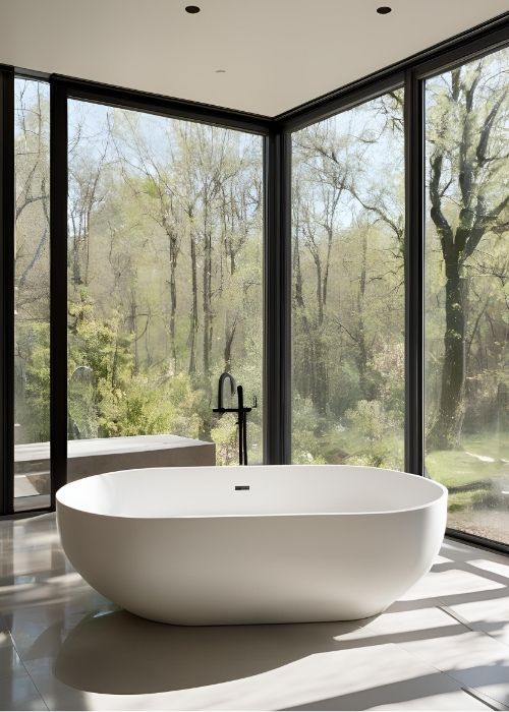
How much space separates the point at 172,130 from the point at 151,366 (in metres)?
1.69

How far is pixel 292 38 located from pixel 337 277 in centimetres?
169

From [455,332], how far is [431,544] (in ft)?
5.43

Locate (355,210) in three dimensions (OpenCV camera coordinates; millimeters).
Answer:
(687, -991, 5148)

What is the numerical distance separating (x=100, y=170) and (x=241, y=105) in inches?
44.9

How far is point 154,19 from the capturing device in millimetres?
3941

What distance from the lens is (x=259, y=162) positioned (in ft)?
19.2

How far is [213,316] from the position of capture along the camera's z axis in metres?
5.61

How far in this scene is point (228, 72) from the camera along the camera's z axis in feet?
15.5

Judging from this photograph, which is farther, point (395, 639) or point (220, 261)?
point (220, 261)

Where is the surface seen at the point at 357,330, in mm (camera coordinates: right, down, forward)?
(700, -176, 5141)

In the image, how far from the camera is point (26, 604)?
3283 mm

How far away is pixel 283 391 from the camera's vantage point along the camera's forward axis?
5.89m

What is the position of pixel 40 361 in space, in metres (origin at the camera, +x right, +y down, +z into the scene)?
(-1.36, 0.04, 4.84)

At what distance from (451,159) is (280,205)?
5.68ft

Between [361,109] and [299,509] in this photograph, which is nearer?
[299,509]

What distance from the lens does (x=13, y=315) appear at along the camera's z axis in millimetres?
4754

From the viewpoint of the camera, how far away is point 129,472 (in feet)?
12.9

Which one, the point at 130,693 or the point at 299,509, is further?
the point at 299,509

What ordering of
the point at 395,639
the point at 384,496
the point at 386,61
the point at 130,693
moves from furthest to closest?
1. the point at 386,61
2. the point at 384,496
3. the point at 395,639
4. the point at 130,693

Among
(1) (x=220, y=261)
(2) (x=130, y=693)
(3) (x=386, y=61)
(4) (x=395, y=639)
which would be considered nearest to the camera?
(2) (x=130, y=693)

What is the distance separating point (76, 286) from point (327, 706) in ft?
10.9

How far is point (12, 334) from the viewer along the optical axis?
187 inches
